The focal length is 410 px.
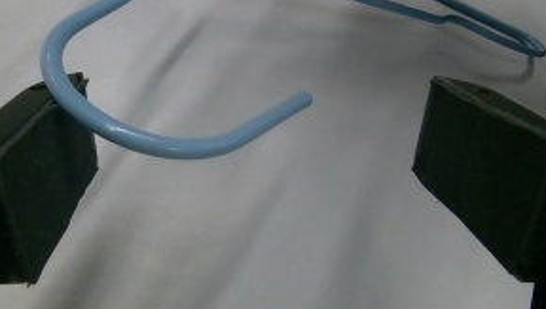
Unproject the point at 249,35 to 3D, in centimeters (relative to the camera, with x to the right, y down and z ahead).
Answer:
(-1.1, -5.3, 18.2)

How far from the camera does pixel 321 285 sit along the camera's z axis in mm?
147

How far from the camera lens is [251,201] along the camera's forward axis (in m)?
0.150

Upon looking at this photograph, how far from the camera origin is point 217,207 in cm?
14.4

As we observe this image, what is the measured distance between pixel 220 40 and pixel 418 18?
118 millimetres

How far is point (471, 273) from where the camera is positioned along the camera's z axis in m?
0.173

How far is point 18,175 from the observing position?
0.065m

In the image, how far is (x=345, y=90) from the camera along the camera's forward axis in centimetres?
18.9

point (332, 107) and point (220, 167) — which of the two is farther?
point (332, 107)

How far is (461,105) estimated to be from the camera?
9.1 centimetres

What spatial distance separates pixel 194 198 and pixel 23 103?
0.074 meters

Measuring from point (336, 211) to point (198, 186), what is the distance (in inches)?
2.14

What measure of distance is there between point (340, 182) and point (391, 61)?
7.7cm

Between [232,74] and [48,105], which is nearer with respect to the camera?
[48,105]

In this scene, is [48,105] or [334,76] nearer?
[48,105]

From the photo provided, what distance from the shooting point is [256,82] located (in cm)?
17.3

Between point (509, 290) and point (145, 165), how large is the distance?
0.152m

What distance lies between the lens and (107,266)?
12.3cm

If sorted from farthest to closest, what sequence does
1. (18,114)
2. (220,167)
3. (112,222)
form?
(220,167), (112,222), (18,114)

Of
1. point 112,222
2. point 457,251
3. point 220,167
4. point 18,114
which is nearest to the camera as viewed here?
point 18,114

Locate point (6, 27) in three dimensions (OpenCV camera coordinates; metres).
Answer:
(-0.098, -0.047, 0.141)

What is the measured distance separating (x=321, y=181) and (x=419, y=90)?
0.079 meters

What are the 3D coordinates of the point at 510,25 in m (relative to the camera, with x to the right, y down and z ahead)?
(0.142, -0.078, 0.257)
